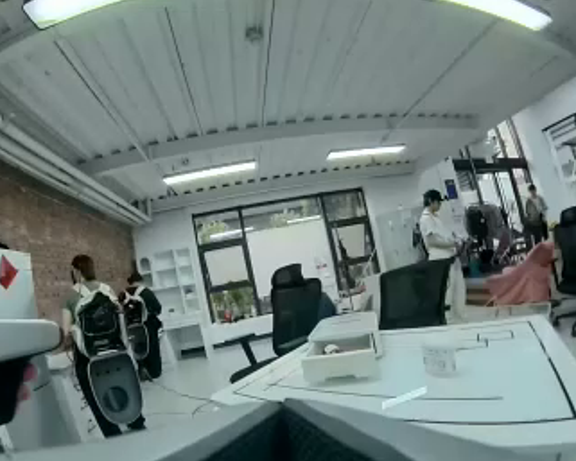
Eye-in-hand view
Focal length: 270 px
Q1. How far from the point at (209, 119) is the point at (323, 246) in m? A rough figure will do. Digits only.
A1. 2.6

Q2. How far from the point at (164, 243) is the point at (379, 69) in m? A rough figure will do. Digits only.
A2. 3.9

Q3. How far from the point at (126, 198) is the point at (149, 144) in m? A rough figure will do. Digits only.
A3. 1.6

